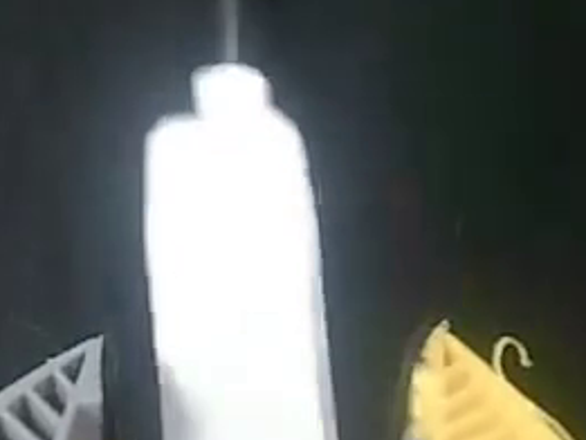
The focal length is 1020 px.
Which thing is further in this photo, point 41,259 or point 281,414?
point 41,259

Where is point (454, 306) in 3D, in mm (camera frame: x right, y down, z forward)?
(25, 13, 158)

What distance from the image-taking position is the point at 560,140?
0.163m

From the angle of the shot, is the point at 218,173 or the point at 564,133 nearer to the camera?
the point at 218,173

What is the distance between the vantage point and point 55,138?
6.28 inches

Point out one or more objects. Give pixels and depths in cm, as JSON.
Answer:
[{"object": "white rectangular socket block", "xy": [236, 310], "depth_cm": 12.3}]

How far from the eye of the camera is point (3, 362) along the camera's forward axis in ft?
0.503

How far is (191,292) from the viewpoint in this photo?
0.123 meters

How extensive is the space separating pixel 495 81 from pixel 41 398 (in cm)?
8.9

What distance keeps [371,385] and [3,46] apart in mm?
79

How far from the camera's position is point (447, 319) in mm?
158

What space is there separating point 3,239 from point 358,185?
0.184 feet

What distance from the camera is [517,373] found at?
157 mm

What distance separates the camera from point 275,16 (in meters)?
0.164

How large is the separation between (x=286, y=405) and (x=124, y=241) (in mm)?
47

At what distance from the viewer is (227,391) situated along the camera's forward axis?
0.122 meters

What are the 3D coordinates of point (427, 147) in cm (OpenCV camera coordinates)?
(2.1, -1.1, 16.2)
